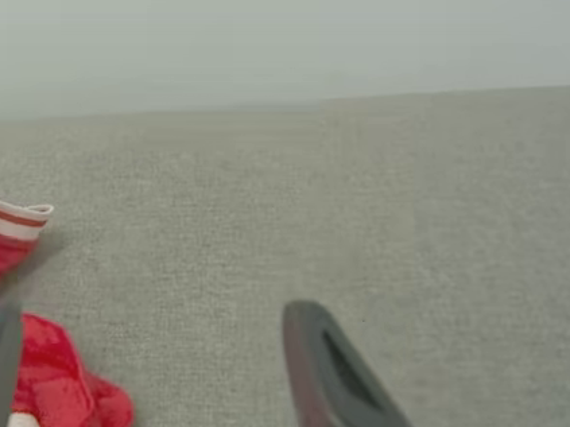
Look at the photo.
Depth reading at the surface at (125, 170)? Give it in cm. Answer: 37.8 centimeters.
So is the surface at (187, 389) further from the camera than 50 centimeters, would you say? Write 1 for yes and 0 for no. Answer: 0
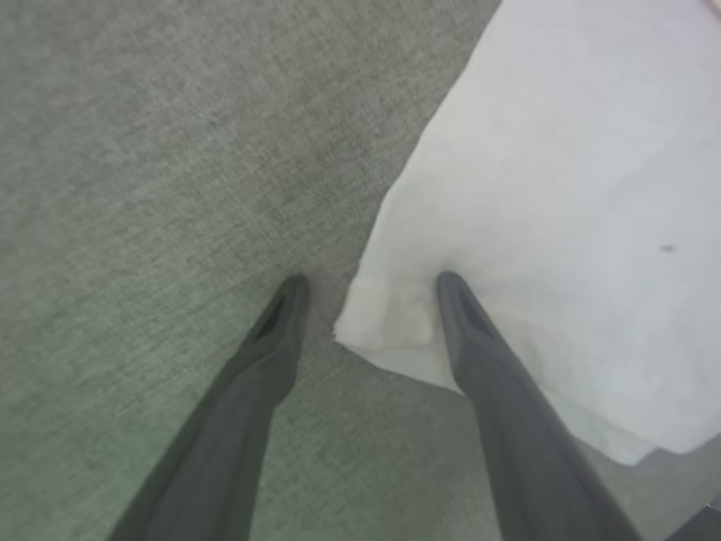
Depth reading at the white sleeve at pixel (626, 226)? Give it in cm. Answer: 9.9 centimeters.
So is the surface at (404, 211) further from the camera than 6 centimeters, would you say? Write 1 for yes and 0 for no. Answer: 1
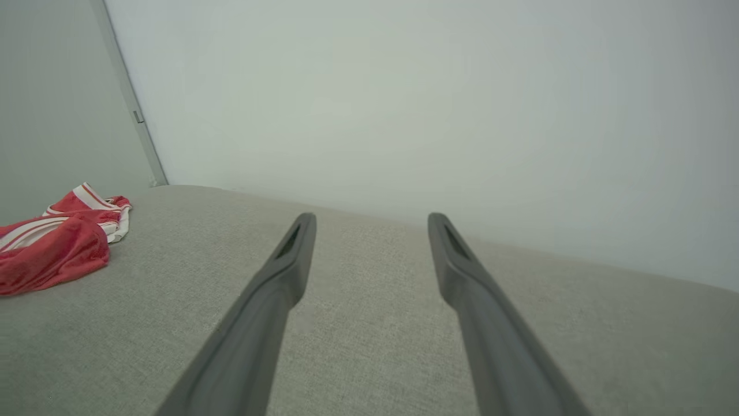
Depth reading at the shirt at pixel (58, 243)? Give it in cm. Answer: 31.8 centimeters.
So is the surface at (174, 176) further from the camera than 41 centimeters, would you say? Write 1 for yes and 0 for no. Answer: 1
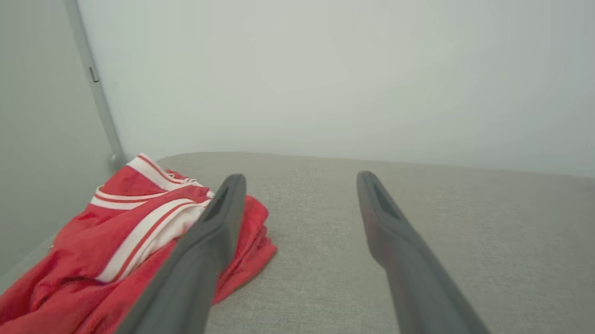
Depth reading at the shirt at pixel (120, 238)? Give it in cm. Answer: 23.5 centimeters.
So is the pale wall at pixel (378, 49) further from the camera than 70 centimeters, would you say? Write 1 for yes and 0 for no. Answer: 0
